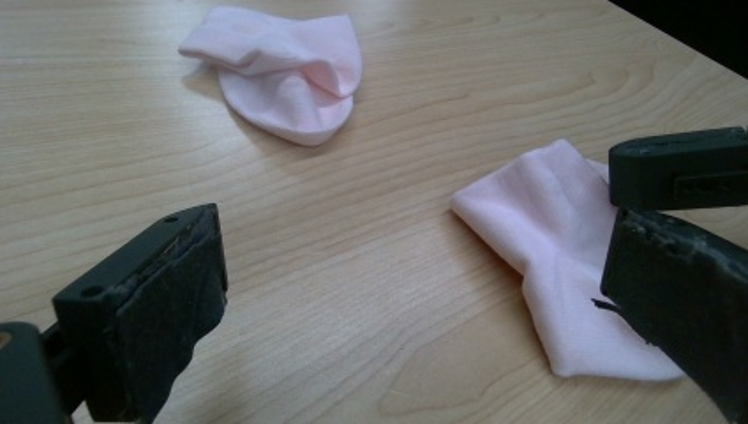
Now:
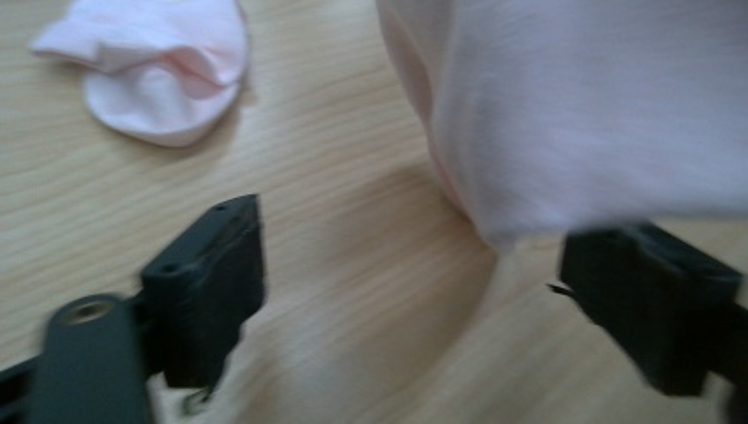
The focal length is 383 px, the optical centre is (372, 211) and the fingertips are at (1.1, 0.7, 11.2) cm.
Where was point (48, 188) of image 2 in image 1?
[206, 169]
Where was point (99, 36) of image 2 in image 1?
[244, 43]
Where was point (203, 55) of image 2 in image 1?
[332, 69]
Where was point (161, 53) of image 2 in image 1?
[302, 64]
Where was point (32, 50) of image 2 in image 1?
[179, 49]
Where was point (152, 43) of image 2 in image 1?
[297, 54]
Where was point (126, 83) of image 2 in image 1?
[263, 86]
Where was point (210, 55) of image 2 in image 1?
[335, 70]
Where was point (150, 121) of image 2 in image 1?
[287, 120]
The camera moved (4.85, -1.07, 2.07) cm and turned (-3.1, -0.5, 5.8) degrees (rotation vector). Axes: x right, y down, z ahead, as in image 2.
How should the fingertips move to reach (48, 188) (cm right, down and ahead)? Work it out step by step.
In image 1: (206, 169)
Lens distortion: small
With the camera's turn undone = (206, 169) rotated by (3.1, 0.5, -5.8) degrees = (204, 165)
Disparity in x = 204 - 48 = 156 px
Pixels from centre = 204 - 372 = -168 px
Depth = (focal length × move right - pixels from centre × move ahead) / disparity = (383 × 4.85 - (-168) × 2.07) / 156 = (1857.55 - (-347.76)) / 156 = 2205.31 / 156 = 14.1 cm
Right of the camera = (x - centre x) × depth / focal length = (48 - 372) × 14.1 / 383 = -11.9 cm
Down from the camera = (y - centre y) × depth / focal length = (188 - 211) × 14.1 / 383 = -0.8 cm
From the fingertips = (right, down, depth) - fingertips = (-11.9, -0.8, 14.1) - (1.1, 0.7, 11.2) = (-13.0, -1.5, 2.9) cm
Between the fingers? no
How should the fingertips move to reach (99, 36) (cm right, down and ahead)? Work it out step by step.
In image 1: (244, 43)
Lens distortion: small
With the camera's turn undone = (244, 43) rotated by (3.1, 0.5, -5.8) degrees = (227, 32)
Disparity in x = 227 - 99 = 128 px
Pixels from centre = 227 - 372 = -145 px
Depth = (focal length × move right - pixels from centre × move ahead) / disparity = (383 × 4.85 - (-145) × 2.07) / 128 = (1857.55 - (-300.15)) / 128 = 2157.7 / 128 = 16.9 cm
Right of the camera ≈ -12.2 cm
Down from the camera ≈ -7.8 cm
From the fingertips = (right, down, depth) - fingertips = (-12.2, -7.8, 16.9) - (1.1, 0.7, 11.2) = (-13.3, -8.5, 5.7) cm
Between the fingers? no
